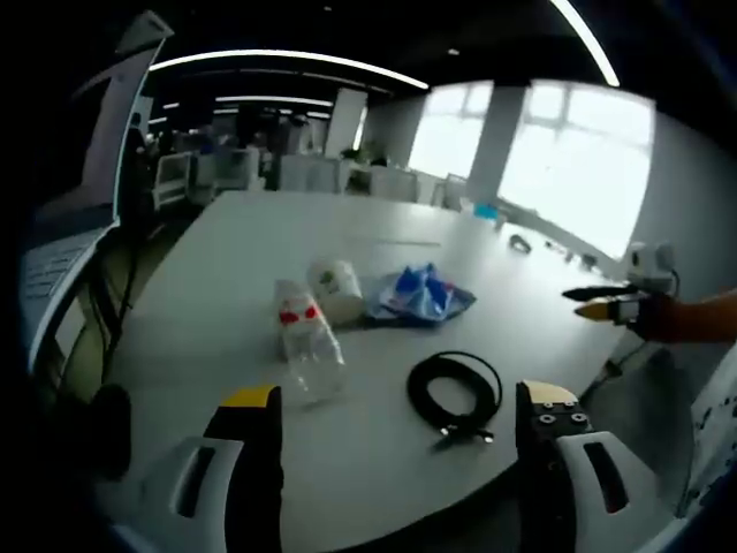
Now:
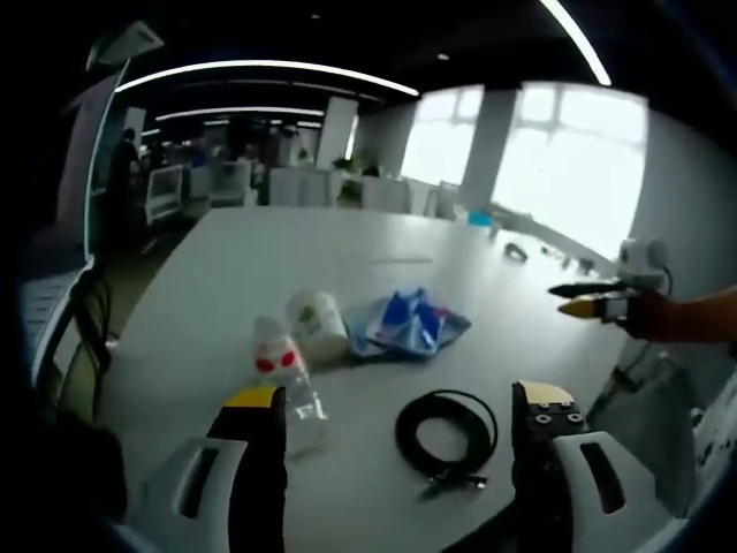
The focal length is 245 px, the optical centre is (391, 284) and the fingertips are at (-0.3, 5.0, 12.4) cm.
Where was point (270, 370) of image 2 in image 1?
[293, 321]
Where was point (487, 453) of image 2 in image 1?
[493, 409]
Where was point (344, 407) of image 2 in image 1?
[360, 363]
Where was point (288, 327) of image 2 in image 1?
[308, 289]
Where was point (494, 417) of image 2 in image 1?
[499, 378]
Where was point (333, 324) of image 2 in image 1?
[351, 286]
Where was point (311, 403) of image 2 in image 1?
[332, 351]
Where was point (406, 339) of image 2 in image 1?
[418, 306]
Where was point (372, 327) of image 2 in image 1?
[385, 295]
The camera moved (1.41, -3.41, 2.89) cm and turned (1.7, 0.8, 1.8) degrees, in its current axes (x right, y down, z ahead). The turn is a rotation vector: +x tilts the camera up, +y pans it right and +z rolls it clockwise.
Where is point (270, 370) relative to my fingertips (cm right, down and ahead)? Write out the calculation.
Same point in image 1: (293, 321)
Lens distortion: too large to triangulate
Depth: about 20.5 cm
Right of the camera: about -11.7 cm
Down from the camera: about 8.3 cm
Offset = (right, down, depth) - fingertips = (-11.7, 8.3, 20.5) - (-0.3, 5.0, 12.4) = (-11.4, 3.3, 8.1) cm
If I closed now, would that point be between the fingertips? no
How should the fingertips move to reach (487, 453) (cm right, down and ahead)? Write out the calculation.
Same point in image 1: (493, 409)
Lens distortion: too large to triangulate
Depth: about 20.3 cm
Right of the camera: about 10.4 cm
Down from the camera: about 18.3 cm
Offset = (right, down, depth) - fingertips = (10.4, 18.3, 20.3) - (-0.3, 5.0, 12.4) = (10.7, 13.3, 7.9) cm
If I closed now, would that point be between the fingertips? no
